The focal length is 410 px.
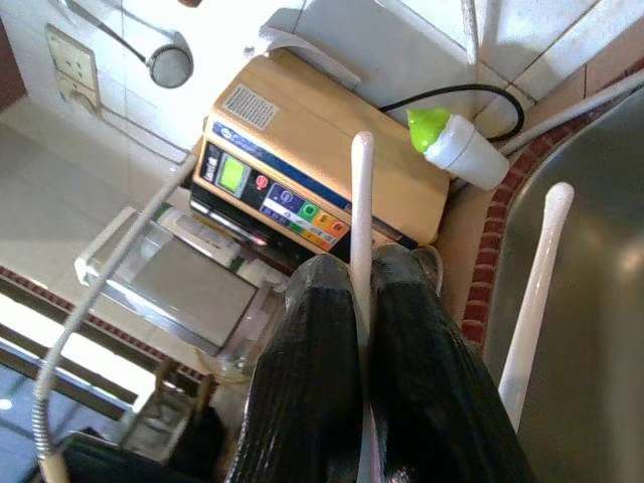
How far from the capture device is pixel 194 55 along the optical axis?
566 mm

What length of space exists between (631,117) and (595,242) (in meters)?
0.116

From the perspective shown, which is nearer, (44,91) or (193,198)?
(193,198)

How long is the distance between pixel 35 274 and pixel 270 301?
714mm

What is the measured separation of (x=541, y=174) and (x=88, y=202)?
957 millimetres

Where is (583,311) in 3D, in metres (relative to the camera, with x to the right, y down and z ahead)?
(0.233, 0.068, 0.359)

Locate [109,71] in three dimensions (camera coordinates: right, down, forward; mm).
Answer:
(-348, -267, 656)

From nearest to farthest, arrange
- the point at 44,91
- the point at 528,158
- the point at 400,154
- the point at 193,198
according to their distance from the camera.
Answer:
the point at 528,158 → the point at 400,154 → the point at 193,198 → the point at 44,91

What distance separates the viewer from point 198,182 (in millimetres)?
496

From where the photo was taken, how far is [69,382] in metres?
0.909

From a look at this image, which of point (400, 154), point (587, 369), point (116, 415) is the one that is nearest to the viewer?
point (587, 369)

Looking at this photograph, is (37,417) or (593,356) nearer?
(593,356)

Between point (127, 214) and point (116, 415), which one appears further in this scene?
point (116, 415)

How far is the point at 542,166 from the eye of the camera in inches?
14.55

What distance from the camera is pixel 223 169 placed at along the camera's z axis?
18.09 inches

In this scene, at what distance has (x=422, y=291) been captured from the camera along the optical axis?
0.071 metres

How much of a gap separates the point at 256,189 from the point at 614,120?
343 mm

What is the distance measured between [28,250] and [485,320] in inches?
39.54

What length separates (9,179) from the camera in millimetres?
930

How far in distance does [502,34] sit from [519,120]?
8.5 centimetres

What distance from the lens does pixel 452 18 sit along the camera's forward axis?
399 mm

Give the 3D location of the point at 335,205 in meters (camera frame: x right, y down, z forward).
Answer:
(0.014, -0.032, 0.432)

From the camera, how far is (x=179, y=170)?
0.496 meters
